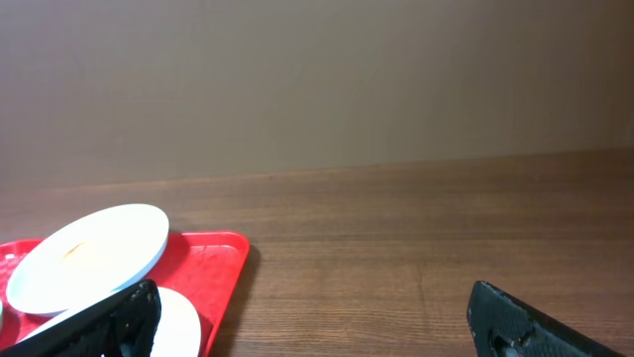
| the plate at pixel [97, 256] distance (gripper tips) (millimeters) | 446 |
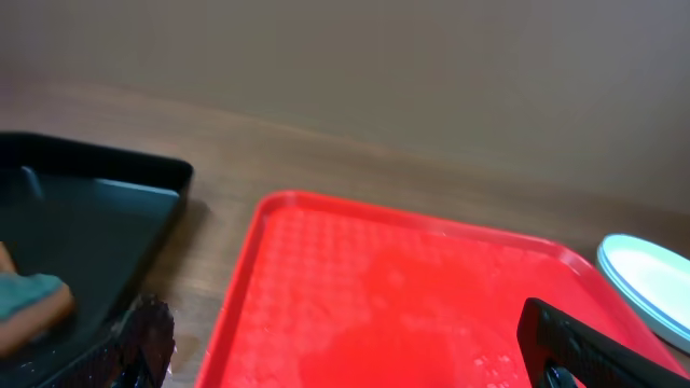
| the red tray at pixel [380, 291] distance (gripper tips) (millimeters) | 239 |
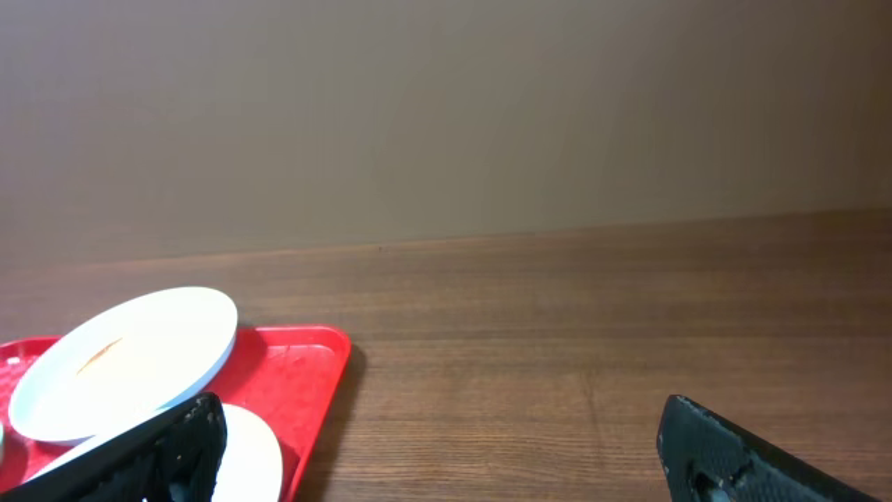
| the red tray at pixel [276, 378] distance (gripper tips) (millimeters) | 337 |
